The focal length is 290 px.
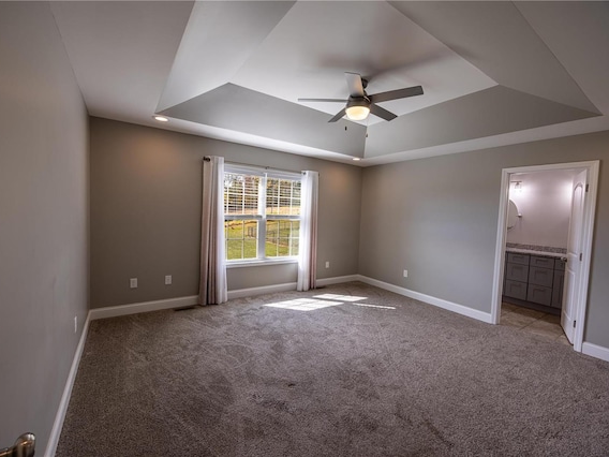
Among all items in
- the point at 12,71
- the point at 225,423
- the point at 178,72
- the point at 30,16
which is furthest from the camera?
the point at 178,72

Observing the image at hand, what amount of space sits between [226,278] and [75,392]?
2.25m

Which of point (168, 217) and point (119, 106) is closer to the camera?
point (119, 106)

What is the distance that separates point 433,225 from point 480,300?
1.22 metres

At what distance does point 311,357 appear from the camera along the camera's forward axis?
2.73 metres

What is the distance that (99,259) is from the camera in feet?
10.7

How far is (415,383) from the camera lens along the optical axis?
7.92 feet

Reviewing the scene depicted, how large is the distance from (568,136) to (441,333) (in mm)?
2605

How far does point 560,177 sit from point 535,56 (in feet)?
12.3

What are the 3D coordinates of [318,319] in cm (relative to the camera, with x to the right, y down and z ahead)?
(17, 116, 369)

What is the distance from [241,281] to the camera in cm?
435

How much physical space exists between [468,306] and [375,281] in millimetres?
1624

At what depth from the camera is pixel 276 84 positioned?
119 inches

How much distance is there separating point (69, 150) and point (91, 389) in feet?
5.74

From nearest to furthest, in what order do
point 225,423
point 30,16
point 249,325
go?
1. point 30,16
2. point 225,423
3. point 249,325

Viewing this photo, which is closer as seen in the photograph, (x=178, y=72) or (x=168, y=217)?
(x=178, y=72)

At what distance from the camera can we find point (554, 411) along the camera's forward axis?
2167 millimetres

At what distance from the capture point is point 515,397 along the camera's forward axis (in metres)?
2.30

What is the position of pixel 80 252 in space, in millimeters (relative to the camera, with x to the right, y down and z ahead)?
(-2064, 223, 2550)

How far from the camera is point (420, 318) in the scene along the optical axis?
3901 millimetres

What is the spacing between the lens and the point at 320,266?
524 centimetres

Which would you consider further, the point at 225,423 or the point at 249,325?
the point at 249,325

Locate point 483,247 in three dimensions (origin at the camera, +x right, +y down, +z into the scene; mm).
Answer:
(2395, 254, 3976)
